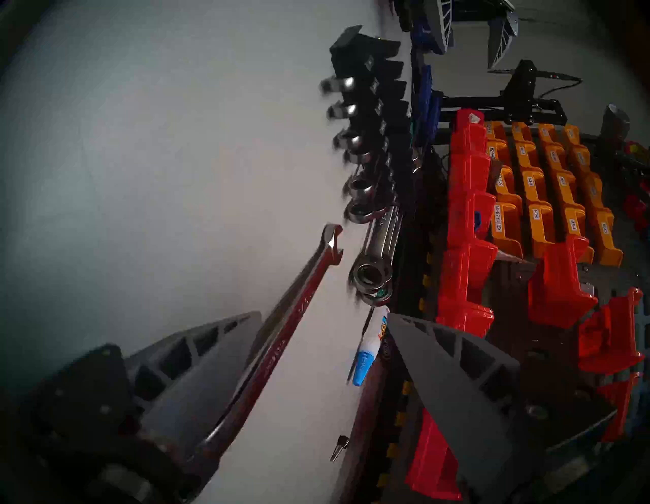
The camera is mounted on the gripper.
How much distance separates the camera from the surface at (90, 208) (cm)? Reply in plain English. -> In camera coordinates, the surface at (90, 208) has a depth of 5.5 centimetres.
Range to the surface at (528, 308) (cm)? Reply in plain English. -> The camera is separated from the surface at (528, 308) by 41.4 centimetres.
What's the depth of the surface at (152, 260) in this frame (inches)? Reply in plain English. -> The camera sees the surface at (152, 260) at a depth of 2.9 inches.
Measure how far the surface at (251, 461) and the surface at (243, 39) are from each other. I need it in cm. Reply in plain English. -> The 3D distance between the surface at (251, 461) and the surface at (243, 39) comes to 21.2 centimetres.
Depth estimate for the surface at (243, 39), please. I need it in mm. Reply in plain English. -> Seen from the camera, the surface at (243, 39) lies at a depth of 92 millimetres.
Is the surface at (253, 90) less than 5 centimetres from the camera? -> no
